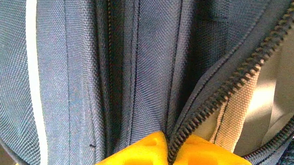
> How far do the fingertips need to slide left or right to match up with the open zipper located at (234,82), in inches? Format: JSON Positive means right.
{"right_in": 0.8}
